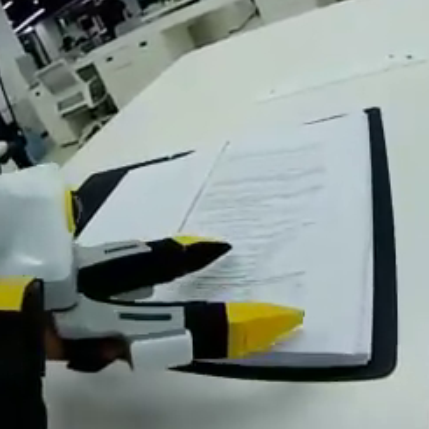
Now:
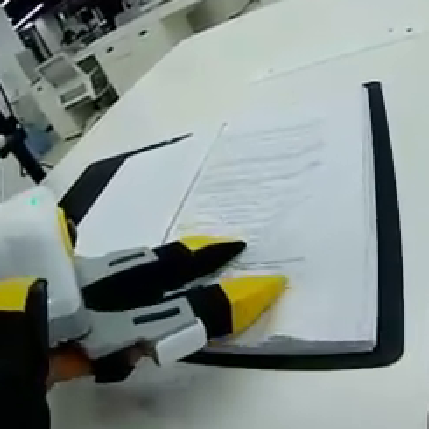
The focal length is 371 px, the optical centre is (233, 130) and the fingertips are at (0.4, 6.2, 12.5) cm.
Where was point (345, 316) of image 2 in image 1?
[342, 332]
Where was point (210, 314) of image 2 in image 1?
[207, 329]
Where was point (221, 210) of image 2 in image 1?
[222, 227]
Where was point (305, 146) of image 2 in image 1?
[306, 168]
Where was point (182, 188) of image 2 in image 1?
[185, 204]
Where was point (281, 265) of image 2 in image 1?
[280, 282]
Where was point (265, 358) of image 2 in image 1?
[262, 369]
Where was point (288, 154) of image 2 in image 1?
[289, 176]
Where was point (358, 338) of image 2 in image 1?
[353, 352]
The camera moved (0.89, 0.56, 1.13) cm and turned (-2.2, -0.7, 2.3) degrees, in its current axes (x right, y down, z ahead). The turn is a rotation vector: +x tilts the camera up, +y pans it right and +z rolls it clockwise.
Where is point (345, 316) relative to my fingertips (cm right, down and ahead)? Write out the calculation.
In image 1: (342, 332)
Lens distortion: too large to triangulate
Estimated depth: about 18.1 cm
Right of the camera: about 6.3 cm
Down from the camera: about 10.3 cm
From the fingertips = (right, down, depth) - fingertips = (6.3, 10.3, 18.1) - (0.4, 6.2, 12.5) = (5.9, 4.1, 5.6) cm
Is that point where the fingertips would close? no
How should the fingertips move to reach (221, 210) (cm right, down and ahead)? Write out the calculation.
In image 1: (222, 227)
Lens distortion: small
With the camera's turn undone = (222, 227) rotated by (2.2, 0.7, -2.3) degrees = (230, 212)
Shift in x = 230 - 221 = 9 px, too small to triangulate
Estimated depth: about 32.0 cm
Right of the camera: about -1.0 cm
Down from the camera: about 7.1 cm
From the fingertips = (right, down, depth) - fingertips = (-1.0, 7.1, 32.0) - (0.4, 6.2, 12.5) = (-1.4, 0.9, 19.5) cm
Is that point where the fingertips would close? no
